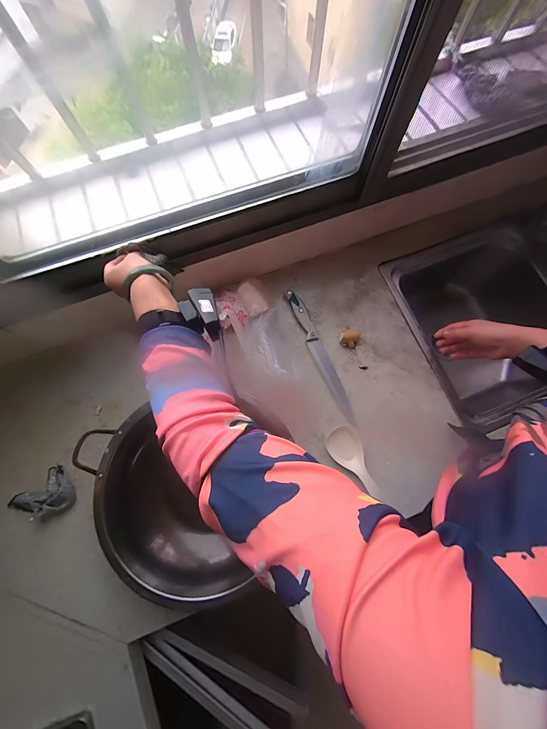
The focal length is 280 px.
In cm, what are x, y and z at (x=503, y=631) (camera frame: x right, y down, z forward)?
(9.2, 10.7, 11.2)

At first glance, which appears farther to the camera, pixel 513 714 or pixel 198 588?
pixel 198 588

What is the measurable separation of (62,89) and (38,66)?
35 mm

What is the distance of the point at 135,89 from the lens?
1.604 ft

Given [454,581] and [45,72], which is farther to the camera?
[45,72]

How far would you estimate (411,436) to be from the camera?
0.58 metres

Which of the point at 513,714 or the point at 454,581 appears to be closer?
the point at 513,714

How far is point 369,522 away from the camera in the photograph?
0.539 ft

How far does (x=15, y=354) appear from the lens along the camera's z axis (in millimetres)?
627

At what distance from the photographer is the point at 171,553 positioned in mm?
464

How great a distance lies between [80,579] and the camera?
49.8 centimetres

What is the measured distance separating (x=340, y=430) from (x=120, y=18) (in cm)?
74.9

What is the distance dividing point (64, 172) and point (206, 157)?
10.89 inches

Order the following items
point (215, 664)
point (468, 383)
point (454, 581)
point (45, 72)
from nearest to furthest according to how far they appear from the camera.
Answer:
point (454, 581)
point (45, 72)
point (215, 664)
point (468, 383)

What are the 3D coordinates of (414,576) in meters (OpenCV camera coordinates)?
(0.070, 0.106, 0.141)

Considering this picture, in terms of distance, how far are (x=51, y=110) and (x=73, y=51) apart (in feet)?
0.31

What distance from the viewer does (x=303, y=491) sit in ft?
0.61

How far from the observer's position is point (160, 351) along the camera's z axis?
295 mm

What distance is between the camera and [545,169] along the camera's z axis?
676 millimetres

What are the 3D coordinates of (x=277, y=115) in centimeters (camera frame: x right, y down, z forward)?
(0.9, -52.8, 59.5)

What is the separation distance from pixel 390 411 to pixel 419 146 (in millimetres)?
540

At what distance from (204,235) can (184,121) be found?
0.28m

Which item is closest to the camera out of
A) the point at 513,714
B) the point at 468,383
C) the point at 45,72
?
the point at 513,714
